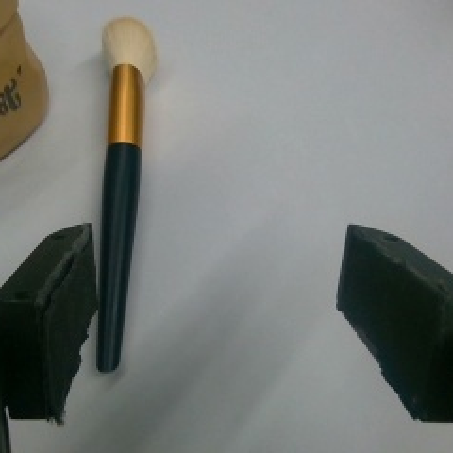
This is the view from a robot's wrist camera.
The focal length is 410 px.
Edge to edge, the gold ferrule spans 16 mm.
Seen from the camera, the black handle @ <123, 159> lies at a depth of 186 mm.
